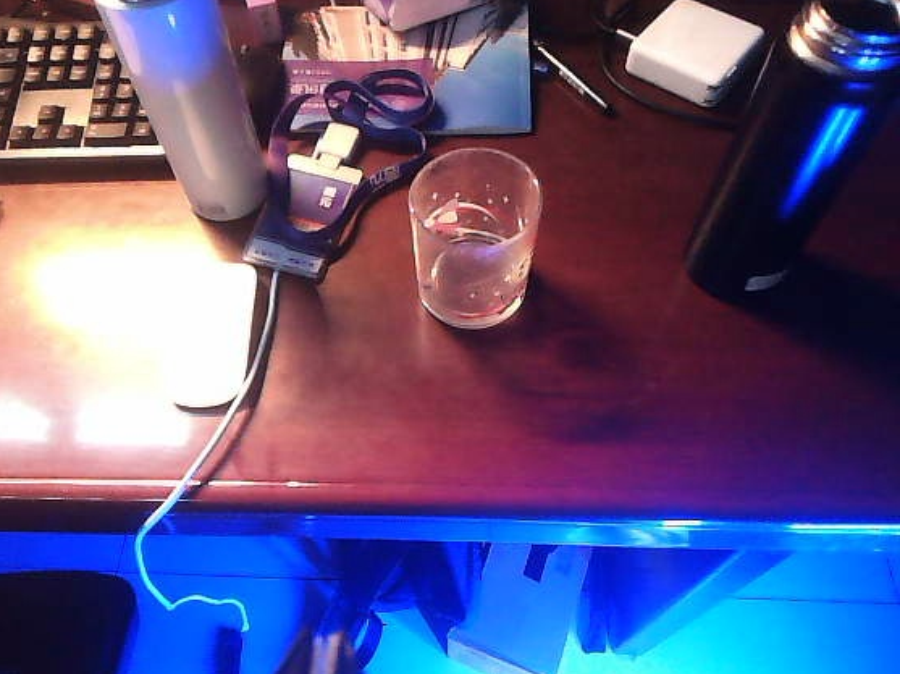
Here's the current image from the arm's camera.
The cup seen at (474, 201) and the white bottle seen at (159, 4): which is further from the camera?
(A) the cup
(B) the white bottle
A
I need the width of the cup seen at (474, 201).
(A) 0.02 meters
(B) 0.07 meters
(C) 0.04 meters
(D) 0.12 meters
B
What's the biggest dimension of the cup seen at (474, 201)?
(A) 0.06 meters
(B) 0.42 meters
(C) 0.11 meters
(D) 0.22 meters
C
